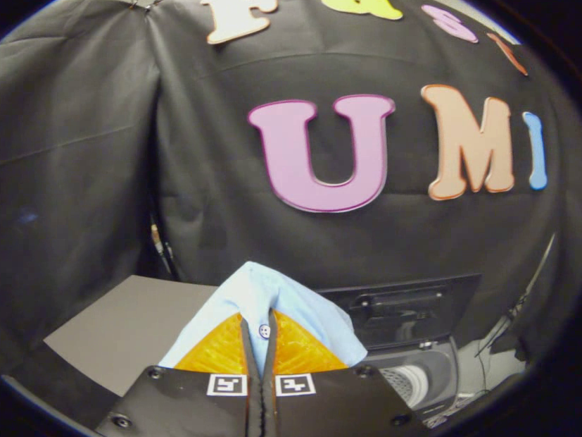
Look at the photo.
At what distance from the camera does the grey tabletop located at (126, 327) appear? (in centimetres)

Its depth is about 25.4 centimetres.

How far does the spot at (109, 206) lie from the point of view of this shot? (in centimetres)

The depth is 36.6 centimetres.

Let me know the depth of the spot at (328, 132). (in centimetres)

Around 45.2 centimetres.

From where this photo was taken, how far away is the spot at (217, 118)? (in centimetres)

It's about 46.0 centimetres away.

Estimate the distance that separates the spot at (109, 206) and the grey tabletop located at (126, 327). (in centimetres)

Around 28.0 centimetres, point to point.

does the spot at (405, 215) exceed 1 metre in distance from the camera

No

